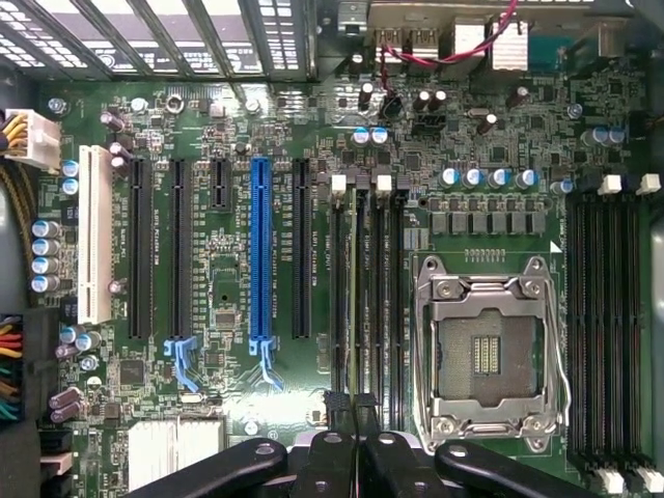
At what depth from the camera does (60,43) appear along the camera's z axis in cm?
17.5

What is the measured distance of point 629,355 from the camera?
21.2 cm

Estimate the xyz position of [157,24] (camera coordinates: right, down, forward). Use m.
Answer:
(-0.070, -0.092, 0.162)

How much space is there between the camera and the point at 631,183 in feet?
0.66

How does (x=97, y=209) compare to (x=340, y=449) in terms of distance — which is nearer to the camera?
(x=340, y=449)

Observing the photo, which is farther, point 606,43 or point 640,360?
point 640,360

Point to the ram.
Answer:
(353, 291)

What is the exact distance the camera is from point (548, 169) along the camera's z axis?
0.709 ft

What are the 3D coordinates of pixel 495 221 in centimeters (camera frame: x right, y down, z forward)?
(8.4, -1.7, 20.9)

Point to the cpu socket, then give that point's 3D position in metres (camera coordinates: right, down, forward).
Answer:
(486, 348), at (0.080, 0.049, 0.211)

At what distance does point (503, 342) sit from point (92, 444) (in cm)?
21.7

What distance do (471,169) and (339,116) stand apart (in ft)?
0.24

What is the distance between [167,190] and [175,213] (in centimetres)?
1.4

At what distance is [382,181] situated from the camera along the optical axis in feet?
0.64

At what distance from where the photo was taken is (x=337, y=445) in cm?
9.6

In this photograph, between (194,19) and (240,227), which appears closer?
(194,19)

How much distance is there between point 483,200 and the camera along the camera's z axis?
0.704 feet

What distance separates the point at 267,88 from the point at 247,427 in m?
0.18

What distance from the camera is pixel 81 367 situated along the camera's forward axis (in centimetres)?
20.6
